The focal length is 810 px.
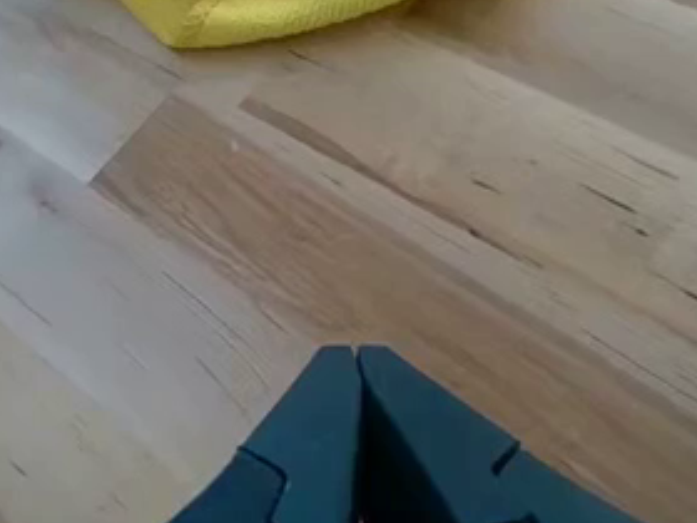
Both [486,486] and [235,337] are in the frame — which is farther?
[235,337]

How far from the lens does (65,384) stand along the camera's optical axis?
0.20 meters

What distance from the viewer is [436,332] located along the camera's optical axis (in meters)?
0.19

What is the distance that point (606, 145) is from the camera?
0.688ft

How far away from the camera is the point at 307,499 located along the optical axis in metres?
0.07

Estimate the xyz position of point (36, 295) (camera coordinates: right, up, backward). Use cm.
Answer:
(-8.5, -0.9, -21.4)

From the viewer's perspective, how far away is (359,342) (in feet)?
0.64

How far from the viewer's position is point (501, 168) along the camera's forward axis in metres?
0.21

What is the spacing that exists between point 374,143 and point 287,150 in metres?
0.02

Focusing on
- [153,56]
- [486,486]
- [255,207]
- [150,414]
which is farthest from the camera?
[153,56]

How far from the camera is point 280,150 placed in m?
0.22

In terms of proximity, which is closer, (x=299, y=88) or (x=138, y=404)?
(x=138, y=404)

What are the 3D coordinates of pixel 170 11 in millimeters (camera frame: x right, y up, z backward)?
(-55, 78, -245)

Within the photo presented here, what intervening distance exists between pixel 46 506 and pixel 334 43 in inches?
5.85

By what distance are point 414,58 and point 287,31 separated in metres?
0.04

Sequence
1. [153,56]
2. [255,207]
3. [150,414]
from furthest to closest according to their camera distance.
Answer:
[153,56], [255,207], [150,414]

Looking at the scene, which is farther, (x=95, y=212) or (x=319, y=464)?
(x=95, y=212)

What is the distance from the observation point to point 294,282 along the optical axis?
0.20m

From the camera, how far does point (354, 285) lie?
0.662ft

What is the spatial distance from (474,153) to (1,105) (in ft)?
0.48

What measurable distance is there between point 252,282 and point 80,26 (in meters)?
0.12

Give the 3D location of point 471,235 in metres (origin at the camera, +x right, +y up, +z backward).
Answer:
(0.030, 0.007, -0.204)

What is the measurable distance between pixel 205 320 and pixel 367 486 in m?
0.12
